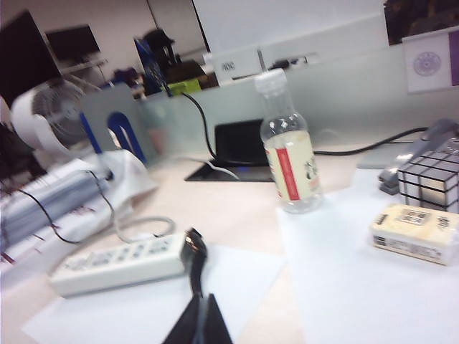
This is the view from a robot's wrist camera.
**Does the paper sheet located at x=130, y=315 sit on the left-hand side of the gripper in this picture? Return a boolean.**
true

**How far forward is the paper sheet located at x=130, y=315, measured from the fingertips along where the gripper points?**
approx. 0.176 m

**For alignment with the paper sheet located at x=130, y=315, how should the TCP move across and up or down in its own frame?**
0.117 m left; 0.267 m down

